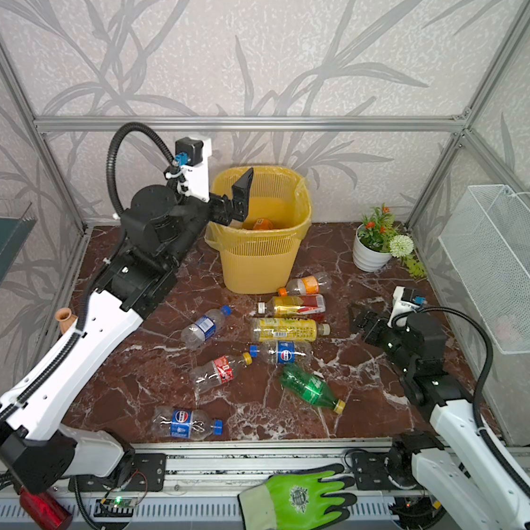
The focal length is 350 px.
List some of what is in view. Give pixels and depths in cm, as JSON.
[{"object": "green plastic bottle", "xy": [312, 388], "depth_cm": 81.1}, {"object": "Pepsi bottle", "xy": [277, 352], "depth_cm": 87.3}, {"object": "potted artificial flower plant", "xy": [380, 237], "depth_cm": 100.0}, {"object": "green black work glove", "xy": [305, 501], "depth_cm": 70.4}, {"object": "green circuit board", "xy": [122, 504], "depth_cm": 71.6}, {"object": "clear bottle blue cap", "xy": [203, 328], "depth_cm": 91.6}]
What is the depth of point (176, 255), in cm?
49.0
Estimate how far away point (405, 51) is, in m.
0.844
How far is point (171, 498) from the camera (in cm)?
72.7
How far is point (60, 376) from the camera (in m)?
0.408
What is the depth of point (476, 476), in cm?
48.8
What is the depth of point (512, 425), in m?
0.845
